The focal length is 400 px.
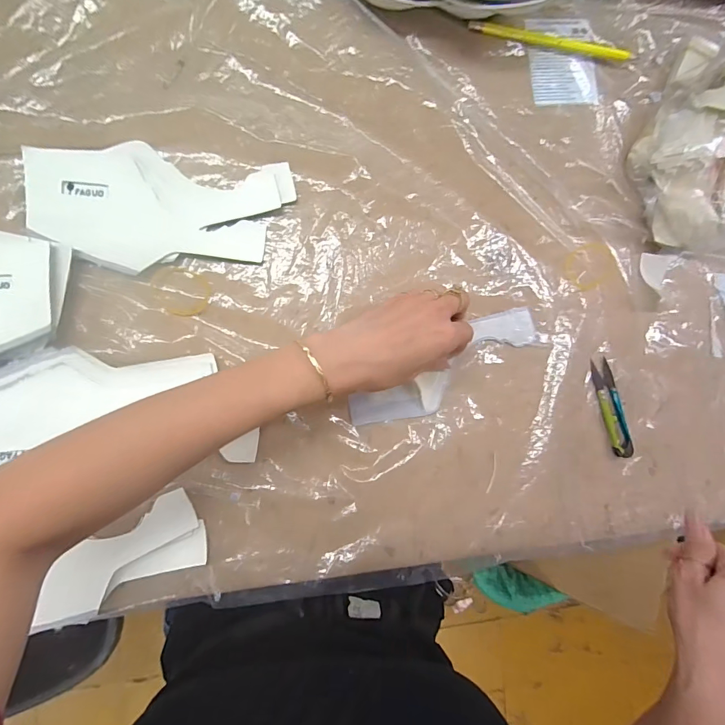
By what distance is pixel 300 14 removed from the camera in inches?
12.97

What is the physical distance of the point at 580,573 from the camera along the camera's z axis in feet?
2.490

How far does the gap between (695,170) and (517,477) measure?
31.9 cm

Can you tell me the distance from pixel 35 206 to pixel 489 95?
16.07 inches

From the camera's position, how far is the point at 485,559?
0.371 meters

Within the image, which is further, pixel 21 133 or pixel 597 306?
pixel 597 306

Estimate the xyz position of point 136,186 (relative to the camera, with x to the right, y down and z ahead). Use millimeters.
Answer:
(-186, -145, 331)

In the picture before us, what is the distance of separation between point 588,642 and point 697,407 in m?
1.123

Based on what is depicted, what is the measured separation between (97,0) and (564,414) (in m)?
0.539

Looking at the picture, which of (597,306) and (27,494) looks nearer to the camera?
(27,494)

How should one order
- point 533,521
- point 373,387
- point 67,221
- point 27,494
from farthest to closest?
point 533,521, point 67,221, point 373,387, point 27,494

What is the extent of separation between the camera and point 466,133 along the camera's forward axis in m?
0.356

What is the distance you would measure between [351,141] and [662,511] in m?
0.462

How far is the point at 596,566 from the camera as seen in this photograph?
73.9 centimetres

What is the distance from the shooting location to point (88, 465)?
8.98 inches

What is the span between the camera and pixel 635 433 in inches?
15.61

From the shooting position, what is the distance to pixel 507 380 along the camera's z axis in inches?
15.06

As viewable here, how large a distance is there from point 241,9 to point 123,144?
144mm

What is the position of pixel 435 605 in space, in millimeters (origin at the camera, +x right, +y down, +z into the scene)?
(72, 239, 395)

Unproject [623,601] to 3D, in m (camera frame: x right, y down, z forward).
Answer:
(0.455, 0.418, 0.703)

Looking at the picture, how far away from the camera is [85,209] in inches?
12.84

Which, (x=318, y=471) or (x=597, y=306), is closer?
(x=318, y=471)

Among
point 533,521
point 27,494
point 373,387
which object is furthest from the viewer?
point 533,521
